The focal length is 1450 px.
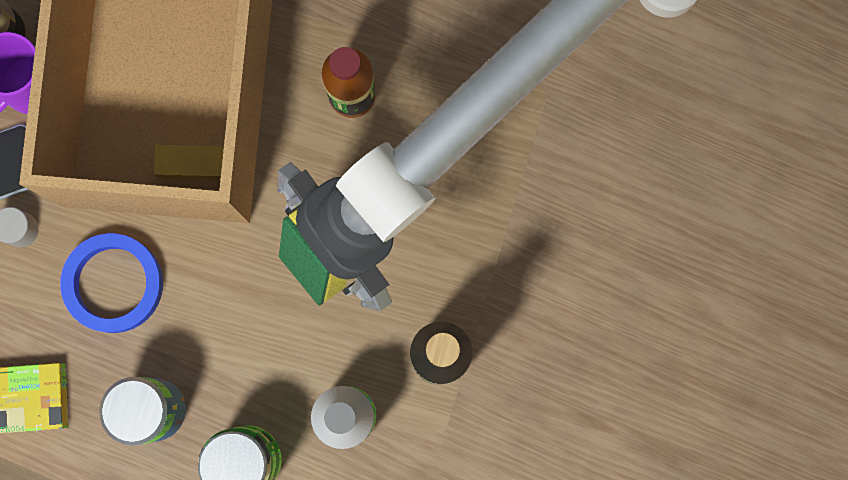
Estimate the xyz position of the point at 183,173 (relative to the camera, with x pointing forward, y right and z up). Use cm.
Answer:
(152.1, -25.2, 7.0)

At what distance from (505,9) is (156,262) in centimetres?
46.2

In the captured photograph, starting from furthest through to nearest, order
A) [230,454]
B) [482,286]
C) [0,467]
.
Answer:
[0,467]
[482,286]
[230,454]

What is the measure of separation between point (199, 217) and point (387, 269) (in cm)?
20.6

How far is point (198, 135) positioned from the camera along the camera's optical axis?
1.553 m

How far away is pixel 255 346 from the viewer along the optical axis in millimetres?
1533

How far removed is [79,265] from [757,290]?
0.716 meters

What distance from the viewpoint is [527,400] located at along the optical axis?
1.529 meters

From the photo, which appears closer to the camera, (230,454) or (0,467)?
(230,454)

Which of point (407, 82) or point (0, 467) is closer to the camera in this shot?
point (407, 82)

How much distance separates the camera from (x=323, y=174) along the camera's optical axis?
1552 millimetres

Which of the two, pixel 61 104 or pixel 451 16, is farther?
pixel 451 16

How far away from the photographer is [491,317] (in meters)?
1.538

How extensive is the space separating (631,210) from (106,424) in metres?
0.587

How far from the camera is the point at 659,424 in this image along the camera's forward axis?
152.7cm

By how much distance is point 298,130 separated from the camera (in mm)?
1557

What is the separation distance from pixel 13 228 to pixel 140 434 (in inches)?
10.56

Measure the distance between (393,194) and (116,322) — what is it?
52.6cm

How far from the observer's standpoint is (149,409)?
140.5 centimetres

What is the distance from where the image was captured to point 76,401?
5.009 ft

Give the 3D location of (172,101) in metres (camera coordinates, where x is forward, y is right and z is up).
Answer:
(1.557, -0.270, 0.149)

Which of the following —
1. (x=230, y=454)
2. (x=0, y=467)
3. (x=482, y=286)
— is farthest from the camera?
(x=0, y=467)

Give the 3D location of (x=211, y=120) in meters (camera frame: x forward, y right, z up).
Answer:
(1.555, -0.228, 0.128)
